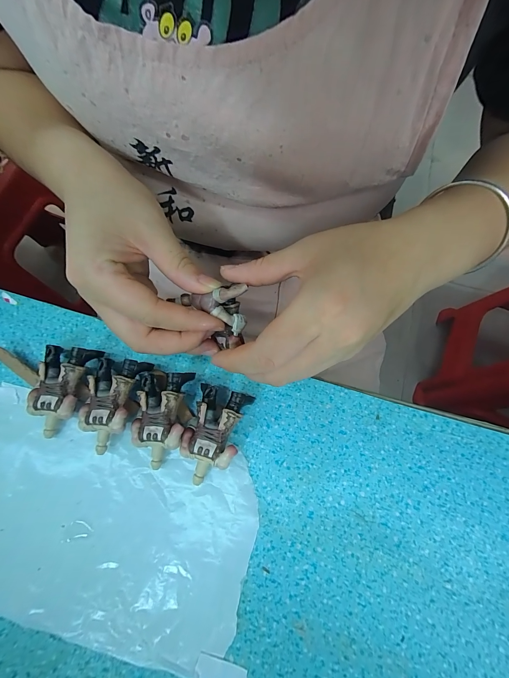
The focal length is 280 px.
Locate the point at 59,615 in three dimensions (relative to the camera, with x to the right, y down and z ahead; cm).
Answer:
(-10.9, 15.5, 15.8)

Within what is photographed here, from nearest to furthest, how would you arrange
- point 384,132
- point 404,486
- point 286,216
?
point 384,132 → point 404,486 → point 286,216

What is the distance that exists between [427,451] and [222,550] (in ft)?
0.481

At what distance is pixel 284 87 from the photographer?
0.453 feet

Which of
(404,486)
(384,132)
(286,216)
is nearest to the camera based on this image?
(384,132)

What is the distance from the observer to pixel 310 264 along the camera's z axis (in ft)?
0.520

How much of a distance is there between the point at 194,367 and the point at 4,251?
2.236ft

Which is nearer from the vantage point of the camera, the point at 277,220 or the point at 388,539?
the point at 388,539

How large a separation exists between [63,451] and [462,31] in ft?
0.997

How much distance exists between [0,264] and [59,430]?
638 millimetres

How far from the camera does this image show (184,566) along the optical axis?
0.164 m

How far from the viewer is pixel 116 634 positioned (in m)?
0.155

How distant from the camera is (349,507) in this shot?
17.8cm

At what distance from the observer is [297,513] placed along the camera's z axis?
0.573ft

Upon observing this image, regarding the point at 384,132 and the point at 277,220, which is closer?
the point at 384,132

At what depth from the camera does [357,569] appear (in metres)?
0.166

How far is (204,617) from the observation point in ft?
0.514

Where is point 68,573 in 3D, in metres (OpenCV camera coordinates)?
(-0.108, 0.136, 0.163)

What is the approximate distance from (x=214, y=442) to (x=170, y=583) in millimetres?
81

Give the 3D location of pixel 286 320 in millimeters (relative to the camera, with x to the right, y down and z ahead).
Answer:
(16, -9, 143)

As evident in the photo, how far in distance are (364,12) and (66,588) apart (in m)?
0.323

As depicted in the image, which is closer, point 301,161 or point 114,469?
point 301,161

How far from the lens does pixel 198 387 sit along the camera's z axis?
0.203 m
